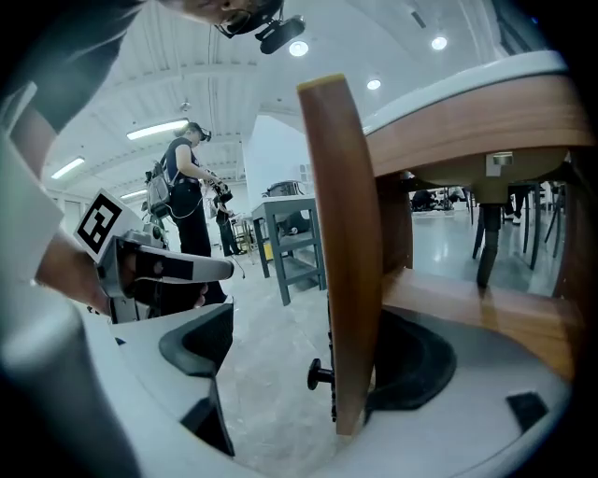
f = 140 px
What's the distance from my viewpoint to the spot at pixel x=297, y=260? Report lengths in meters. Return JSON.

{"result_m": 1.40}

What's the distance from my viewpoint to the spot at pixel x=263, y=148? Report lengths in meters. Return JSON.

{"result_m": 2.95}

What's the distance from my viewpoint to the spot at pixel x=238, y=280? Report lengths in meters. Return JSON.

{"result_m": 1.61}

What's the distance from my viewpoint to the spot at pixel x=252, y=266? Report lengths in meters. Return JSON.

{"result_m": 2.10}

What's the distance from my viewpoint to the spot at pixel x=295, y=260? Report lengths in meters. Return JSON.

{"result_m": 1.42}

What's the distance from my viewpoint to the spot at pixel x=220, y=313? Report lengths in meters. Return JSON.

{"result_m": 0.06}

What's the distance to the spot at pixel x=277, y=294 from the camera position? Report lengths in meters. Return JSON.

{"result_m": 1.17}

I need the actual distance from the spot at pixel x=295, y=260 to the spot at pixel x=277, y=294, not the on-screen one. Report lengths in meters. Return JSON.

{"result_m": 0.39}

